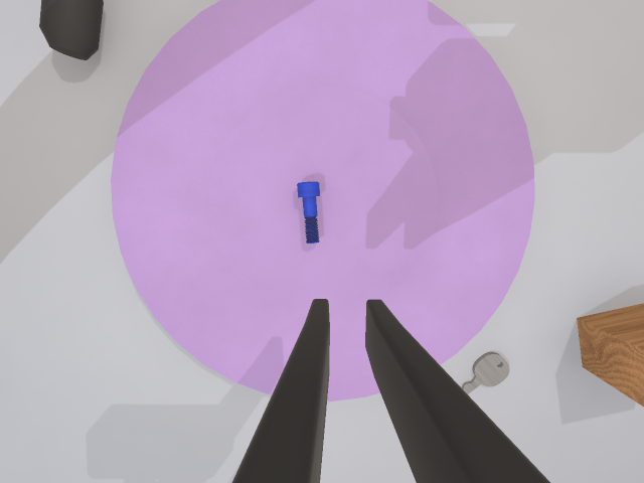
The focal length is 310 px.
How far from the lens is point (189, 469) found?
210mm

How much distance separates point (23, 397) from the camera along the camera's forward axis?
20.2 cm

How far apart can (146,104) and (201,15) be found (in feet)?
0.172

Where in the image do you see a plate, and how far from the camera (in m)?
(375,156), 0.178 m

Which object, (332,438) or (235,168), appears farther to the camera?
(332,438)

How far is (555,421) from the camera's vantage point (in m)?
0.208

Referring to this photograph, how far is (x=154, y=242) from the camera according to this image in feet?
0.576

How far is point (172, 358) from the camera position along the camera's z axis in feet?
0.652

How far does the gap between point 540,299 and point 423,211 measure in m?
0.095

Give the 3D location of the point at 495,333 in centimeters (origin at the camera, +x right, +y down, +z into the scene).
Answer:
(11.0, 5.8, 19.8)

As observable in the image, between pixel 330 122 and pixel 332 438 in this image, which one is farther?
pixel 332 438

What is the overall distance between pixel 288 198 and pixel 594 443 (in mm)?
260

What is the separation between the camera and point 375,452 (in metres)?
0.210

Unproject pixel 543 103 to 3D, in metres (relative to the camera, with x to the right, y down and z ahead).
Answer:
(0.127, -0.079, 0.179)

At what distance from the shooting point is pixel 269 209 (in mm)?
182

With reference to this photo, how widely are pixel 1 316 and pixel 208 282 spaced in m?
0.134

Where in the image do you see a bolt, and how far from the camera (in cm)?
(310, 208), 17.2 cm

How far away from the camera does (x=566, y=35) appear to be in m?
0.174

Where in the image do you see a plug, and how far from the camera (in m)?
(72, 26), 0.151 m

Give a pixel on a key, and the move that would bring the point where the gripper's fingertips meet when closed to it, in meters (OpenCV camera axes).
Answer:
(487, 371), offset (0.095, 0.051, 0.078)
